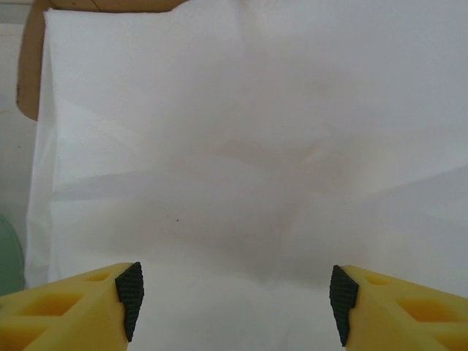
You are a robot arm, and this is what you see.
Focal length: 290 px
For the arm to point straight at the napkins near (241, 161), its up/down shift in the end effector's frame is 2 cm up.
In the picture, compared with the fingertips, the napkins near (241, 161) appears higher.
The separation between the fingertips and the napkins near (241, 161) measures 5 cm.
